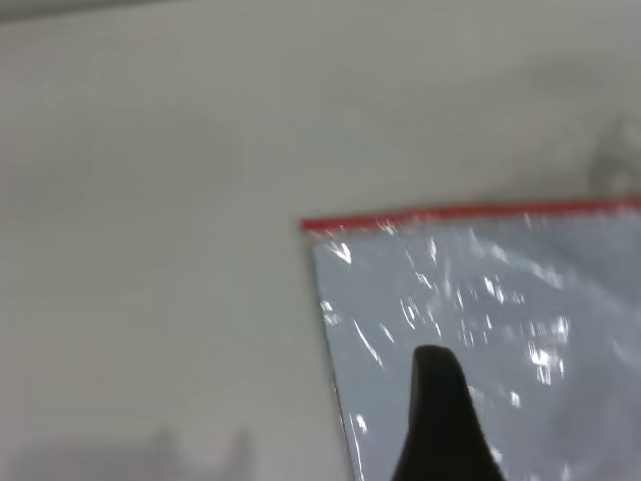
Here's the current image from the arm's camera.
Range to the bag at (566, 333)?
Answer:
456 millimetres
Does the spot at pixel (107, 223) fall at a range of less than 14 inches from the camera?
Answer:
no
